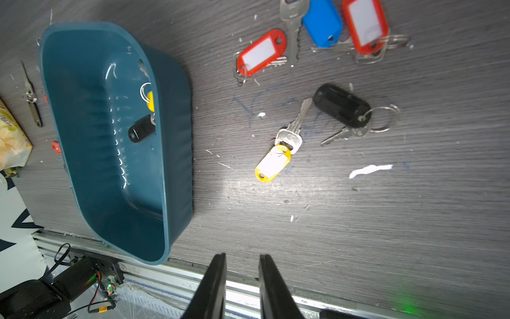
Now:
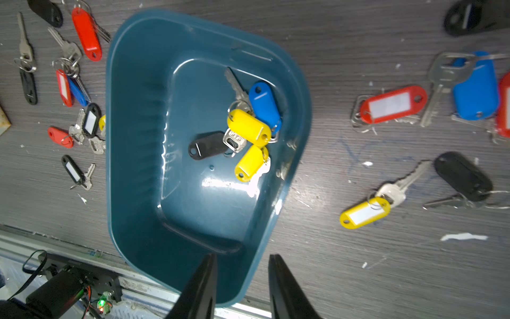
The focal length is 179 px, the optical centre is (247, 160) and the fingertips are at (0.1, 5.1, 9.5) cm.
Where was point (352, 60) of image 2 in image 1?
[221, 24]
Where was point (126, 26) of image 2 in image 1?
[41, 46]
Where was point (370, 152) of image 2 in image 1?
[259, 103]
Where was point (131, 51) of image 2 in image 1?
[58, 64]
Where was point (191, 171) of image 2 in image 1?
[137, 153]
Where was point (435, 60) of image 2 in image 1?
[280, 1]
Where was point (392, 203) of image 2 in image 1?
[292, 148]
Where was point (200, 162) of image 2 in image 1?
[140, 144]
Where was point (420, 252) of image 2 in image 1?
[335, 195]
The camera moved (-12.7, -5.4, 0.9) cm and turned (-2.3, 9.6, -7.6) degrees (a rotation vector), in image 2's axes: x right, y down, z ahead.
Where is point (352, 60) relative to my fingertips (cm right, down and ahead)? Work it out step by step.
Same point in image 1: (221, 24)
Lens distortion: small
Corrected for the turn = (221, 24) rotated by (2.3, -9.6, 7.6) degrees = (208, 3)
Shift in x = 208 - 352 = -144 px
Pixels from centre = 208 - 247 = -39 px
Depth = (focal length × move right - pixels from centre × move ahead) / shift = (179 × (-12.7) - (-39) × 0.9) / (-144) = (-2273.3 - (-35.1)) / (-144) = -2238.2 / (-144) = 15.5 cm
Right of the camera ≈ 9.1 cm
Down from the camera ≈ -8.1 cm
Offset = (right, down, depth) - fingertips = (9.1, -8.1, 15.5) - (0.1, 5.1, 9.5) = (9.0, -13.2, 6.0) cm
Is that point where the fingertips would close? no
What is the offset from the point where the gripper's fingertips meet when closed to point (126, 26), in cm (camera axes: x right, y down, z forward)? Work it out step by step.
Same point in image 1: (41, 46)
Lens distortion: small
Corrected for the turn = (41, 46) rotated by (2.3, -9.6, 7.6) degrees = (-32, -32)
Shift in x = -32 - 126 = -158 px
Pixels from centre = -32 - 247 = -279 px
Depth = (focal length × move right - pixels from centre × move ahead) / shift = (179 × (-12.7) - (-279) × 0.9) / (-158) = (-2273.3 - (-251.1)) / (-158) = -2022.2 / (-158) = 12.8 cm
Right of the camera ≈ -8.7 cm
Down from the camera ≈ -9.0 cm
Offset = (right, down, depth) - fingertips = (-8.7, -9.0, 12.8) - (0.1, 5.1, 9.5) = (-8.8, -14.1, 3.3) cm
Is that point where the fingertips would close? no
